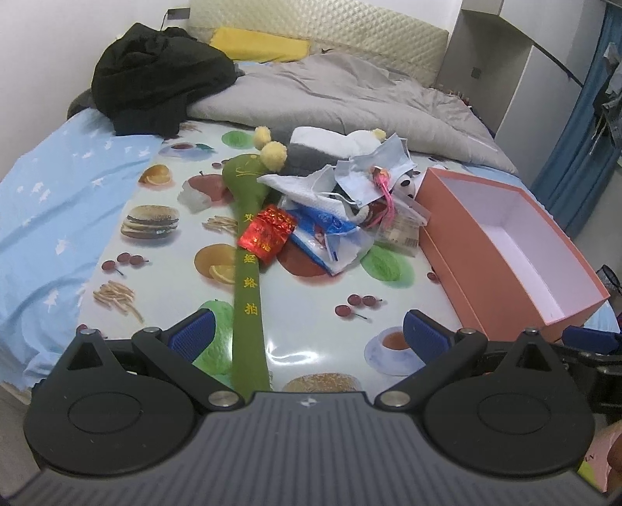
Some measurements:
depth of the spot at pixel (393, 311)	37.8 cm.
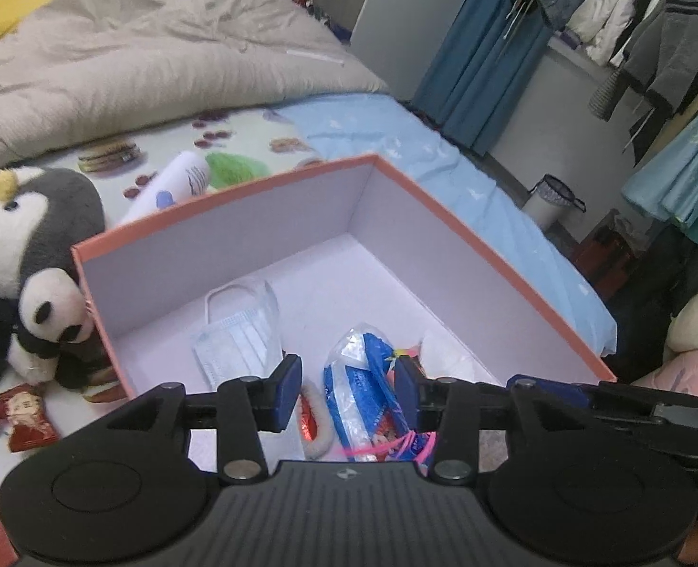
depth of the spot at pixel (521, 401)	8.6 cm.
